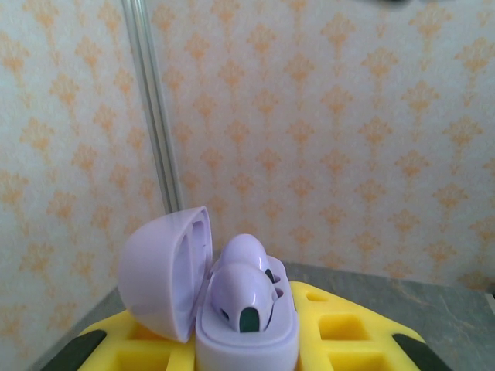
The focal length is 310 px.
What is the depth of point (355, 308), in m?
0.071
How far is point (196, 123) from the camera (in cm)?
70.3
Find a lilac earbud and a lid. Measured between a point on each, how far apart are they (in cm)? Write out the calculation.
Lilac earbud: at (243, 291), depth ≈ 5.6 cm
Lid: at (165, 256), depth ≈ 5.9 cm
Offset in the image plane ≈ 1.6 cm
Depth offset = 5.9 − 5.6 = 0.3 cm
Total distance = √(offset in the image plane² + depth offset²) = √(1.6² + 0.3²) = 1.6 cm
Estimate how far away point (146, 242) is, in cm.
6.3
